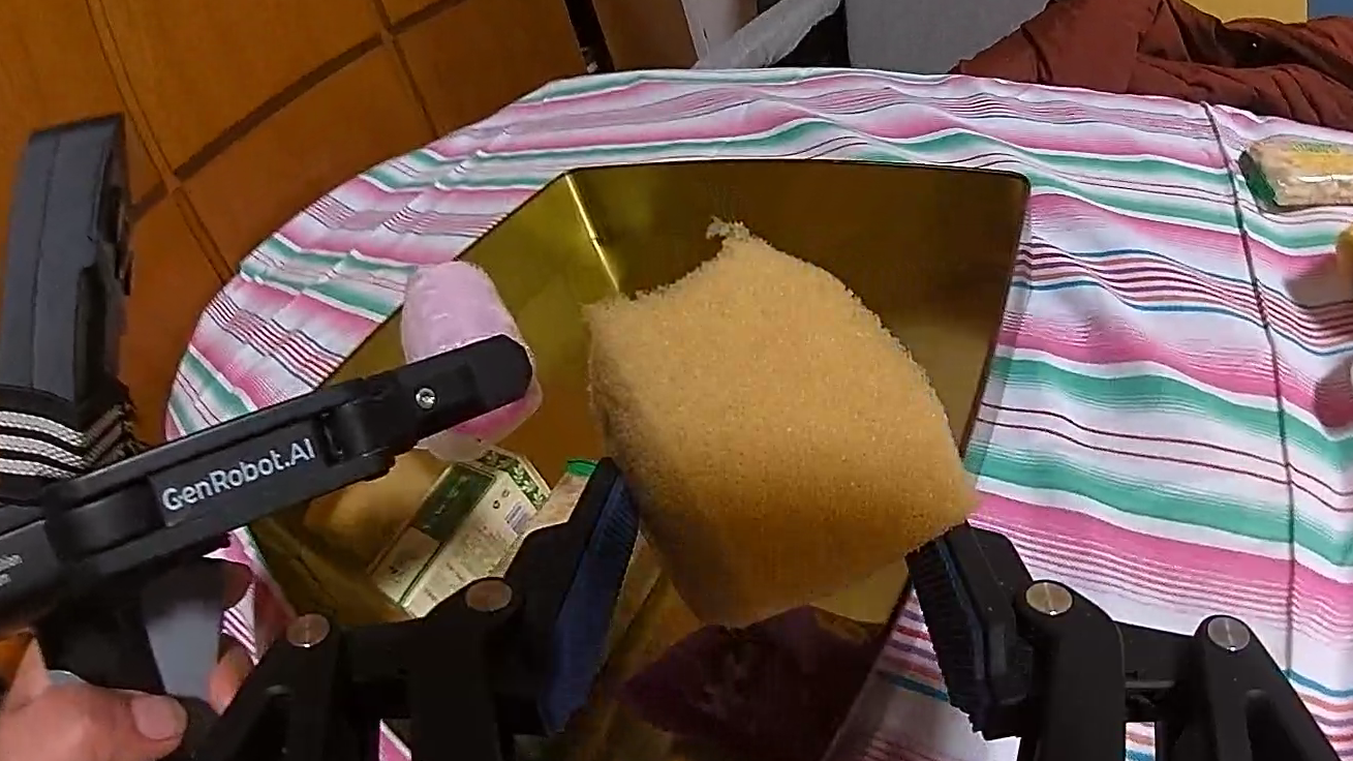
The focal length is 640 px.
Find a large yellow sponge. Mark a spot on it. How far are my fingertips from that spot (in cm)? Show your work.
Where the fingertips would meet: at (768, 480), depth ≈ 12.9 cm
Large yellow sponge: at (781, 442), depth ≈ 8.8 cm
Ahead = object depth - fingertip depth = 8.8 - 12.9 = -4.1 cm
Right of the fingertips ≈ 0.1 cm
Down from the fingertips ≈ -1.7 cm
Total distance = √(ahead² + right² + down²) = √((-4.1)² + 0.1² + (-1.7)²) = 4.4 cm
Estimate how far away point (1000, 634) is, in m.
0.069
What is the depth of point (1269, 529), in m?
0.143
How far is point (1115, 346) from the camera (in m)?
0.217
